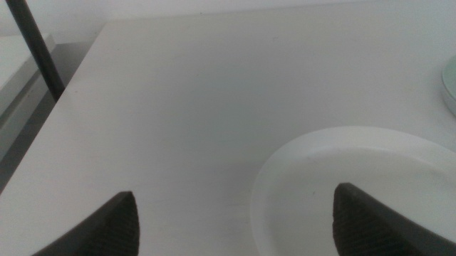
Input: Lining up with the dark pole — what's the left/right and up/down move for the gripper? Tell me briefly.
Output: Shift it 22.2 centimeters to the left and 0.8 centimeters up.
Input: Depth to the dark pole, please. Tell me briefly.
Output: The depth is 38.9 centimeters.
